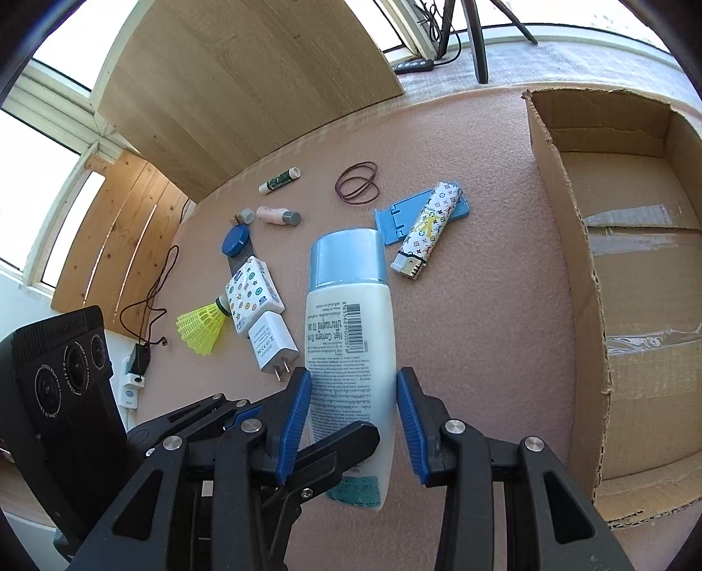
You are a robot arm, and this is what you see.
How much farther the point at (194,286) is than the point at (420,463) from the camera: 343 mm.
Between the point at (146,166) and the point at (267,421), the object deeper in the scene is the point at (146,166).
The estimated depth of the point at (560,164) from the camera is 96 mm.
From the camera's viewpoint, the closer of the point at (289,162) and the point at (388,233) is the point at (388,233).
